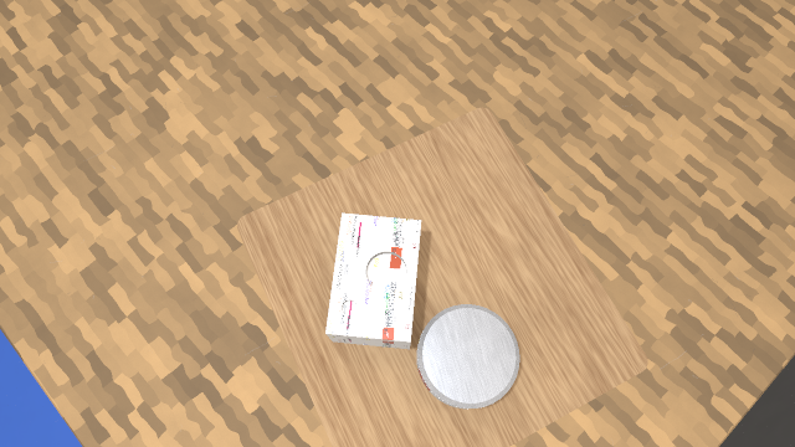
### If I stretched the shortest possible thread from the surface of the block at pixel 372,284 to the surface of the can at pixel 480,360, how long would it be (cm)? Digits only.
0.7

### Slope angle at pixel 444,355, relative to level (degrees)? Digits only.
0

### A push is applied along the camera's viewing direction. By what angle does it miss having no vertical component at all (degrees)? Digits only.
71

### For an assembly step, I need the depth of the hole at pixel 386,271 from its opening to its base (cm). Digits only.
0.7

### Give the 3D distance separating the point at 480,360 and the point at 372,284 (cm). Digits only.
10.8

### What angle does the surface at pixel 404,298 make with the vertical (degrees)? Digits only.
90

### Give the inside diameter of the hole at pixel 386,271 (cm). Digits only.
3.4

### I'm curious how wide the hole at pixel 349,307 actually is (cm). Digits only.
1.3

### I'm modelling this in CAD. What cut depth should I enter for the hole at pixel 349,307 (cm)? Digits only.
0.3

